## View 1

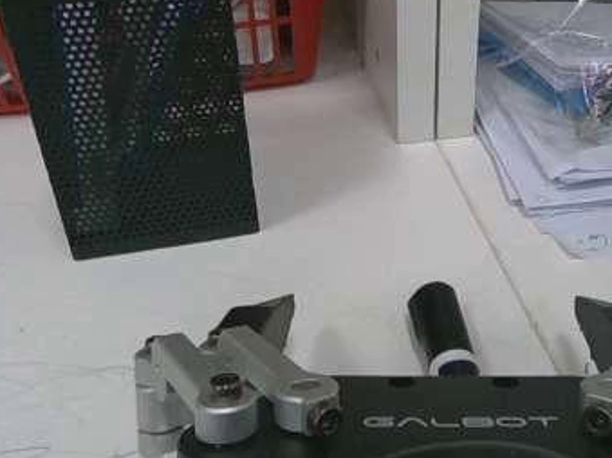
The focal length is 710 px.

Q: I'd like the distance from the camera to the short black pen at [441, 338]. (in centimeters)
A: 21 cm
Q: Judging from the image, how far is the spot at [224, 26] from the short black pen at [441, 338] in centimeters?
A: 13 cm
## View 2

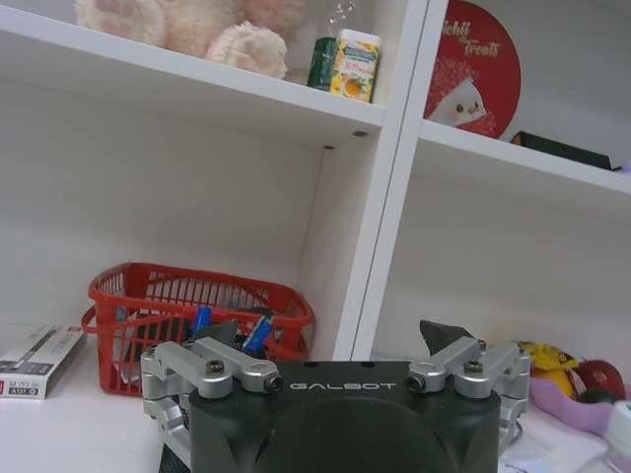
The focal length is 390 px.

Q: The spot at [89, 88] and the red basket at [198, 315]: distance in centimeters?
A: 30 cm
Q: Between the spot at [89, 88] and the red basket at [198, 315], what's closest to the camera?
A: the red basket at [198, 315]
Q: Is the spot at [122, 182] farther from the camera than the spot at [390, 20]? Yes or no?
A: yes
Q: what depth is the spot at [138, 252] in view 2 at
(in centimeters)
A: 56 cm
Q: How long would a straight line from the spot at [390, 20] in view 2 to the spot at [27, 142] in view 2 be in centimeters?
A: 48 cm
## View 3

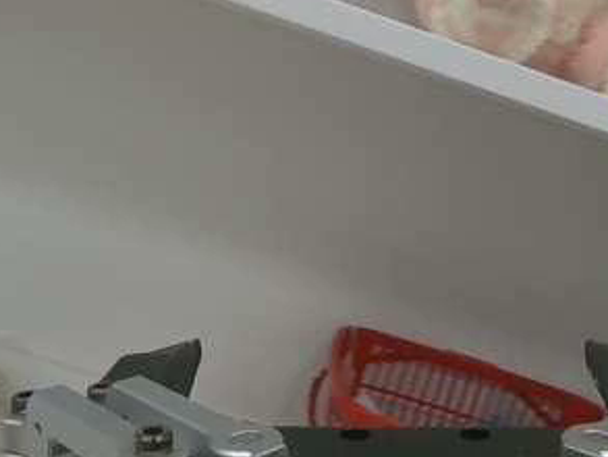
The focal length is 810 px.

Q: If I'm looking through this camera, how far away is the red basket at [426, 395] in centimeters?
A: 69 cm
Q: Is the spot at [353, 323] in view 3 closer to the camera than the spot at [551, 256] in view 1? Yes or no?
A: no
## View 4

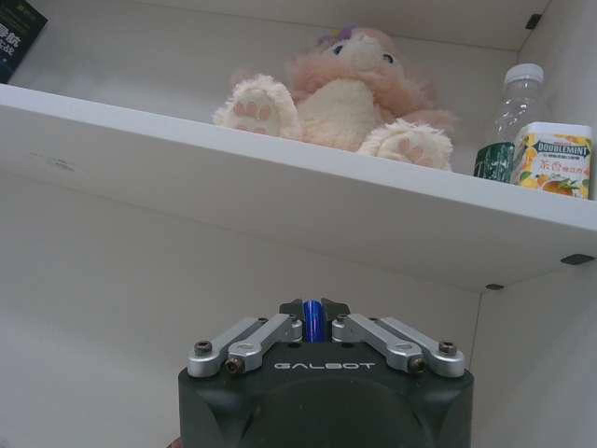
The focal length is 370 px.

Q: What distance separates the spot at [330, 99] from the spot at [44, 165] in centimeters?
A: 34 cm
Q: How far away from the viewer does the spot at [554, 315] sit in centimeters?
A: 26 cm
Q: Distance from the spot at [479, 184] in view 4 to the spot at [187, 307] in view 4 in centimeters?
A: 37 cm
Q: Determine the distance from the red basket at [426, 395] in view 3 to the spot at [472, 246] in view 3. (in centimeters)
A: 13 cm
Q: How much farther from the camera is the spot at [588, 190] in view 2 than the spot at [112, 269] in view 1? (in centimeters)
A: 17 cm
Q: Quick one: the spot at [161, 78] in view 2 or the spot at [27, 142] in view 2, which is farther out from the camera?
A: the spot at [27, 142] in view 2
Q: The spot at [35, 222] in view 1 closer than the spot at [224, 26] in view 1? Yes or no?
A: no
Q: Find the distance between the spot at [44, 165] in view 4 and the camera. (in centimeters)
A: 43 cm
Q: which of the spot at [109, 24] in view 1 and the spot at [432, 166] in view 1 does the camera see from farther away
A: the spot at [432, 166] in view 1
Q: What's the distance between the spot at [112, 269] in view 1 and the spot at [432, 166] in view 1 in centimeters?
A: 14 cm
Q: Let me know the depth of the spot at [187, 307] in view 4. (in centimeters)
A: 46 cm
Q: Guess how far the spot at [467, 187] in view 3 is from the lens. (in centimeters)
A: 67 cm
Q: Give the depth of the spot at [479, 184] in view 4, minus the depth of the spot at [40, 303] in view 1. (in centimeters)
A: -6 cm
